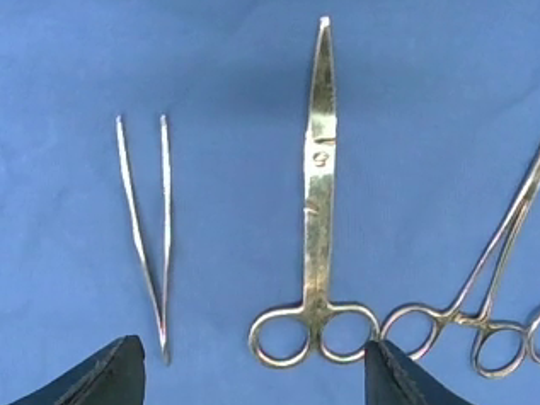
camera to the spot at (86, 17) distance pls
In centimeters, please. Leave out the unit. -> 21.7
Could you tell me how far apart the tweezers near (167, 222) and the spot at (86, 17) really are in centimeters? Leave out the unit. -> 7.3
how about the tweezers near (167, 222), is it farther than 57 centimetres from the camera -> no
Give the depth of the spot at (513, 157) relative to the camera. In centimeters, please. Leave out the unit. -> 24.5
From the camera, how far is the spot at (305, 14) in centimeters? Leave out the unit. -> 22.1
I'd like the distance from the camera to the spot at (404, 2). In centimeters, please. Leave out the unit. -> 22.1
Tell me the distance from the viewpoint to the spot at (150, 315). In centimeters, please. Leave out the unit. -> 26.1
